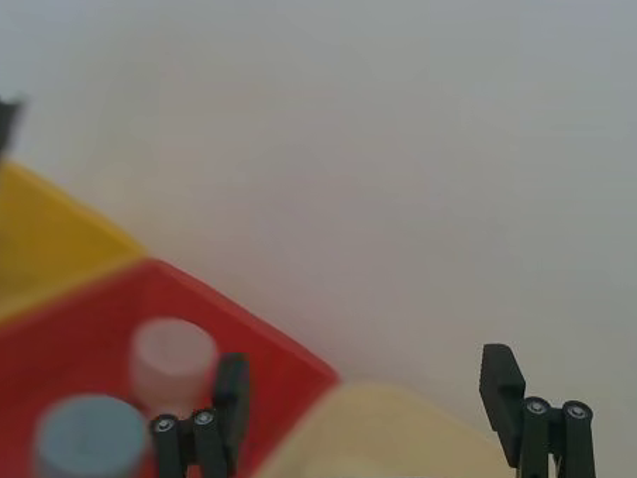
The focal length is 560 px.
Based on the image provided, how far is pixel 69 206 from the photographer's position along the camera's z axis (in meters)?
0.462

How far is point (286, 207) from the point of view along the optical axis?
0.468m

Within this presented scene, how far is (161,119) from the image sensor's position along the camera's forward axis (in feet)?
1.633

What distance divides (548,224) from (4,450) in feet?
1.240

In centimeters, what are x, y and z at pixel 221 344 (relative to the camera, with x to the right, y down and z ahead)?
(-7.3, 8.0, 42.4)

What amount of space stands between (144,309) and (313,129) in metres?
0.196

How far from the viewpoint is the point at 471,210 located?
1.319ft

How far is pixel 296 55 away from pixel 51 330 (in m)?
0.261

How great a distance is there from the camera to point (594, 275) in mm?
378

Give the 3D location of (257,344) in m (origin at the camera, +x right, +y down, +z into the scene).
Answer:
(-0.044, 0.077, 0.410)

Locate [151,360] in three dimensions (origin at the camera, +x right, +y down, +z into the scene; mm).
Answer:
(-98, 72, 332)

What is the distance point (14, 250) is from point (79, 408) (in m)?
0.263

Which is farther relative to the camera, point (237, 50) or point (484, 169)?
point (237, 50)

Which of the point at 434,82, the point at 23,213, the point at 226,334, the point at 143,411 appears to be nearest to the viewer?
the point at 143,411

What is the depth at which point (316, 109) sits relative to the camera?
1.415 ft

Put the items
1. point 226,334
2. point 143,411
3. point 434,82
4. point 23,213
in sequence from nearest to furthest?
point 143,411
point 434,82
point 226,334
point 23,213

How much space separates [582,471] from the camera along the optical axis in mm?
126

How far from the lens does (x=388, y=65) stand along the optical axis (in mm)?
398

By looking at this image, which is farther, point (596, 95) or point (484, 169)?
point (484, 169)

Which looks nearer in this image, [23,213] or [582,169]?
[582,169]

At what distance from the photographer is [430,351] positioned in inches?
17.70

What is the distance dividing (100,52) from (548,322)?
44.3cm

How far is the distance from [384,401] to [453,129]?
200mm
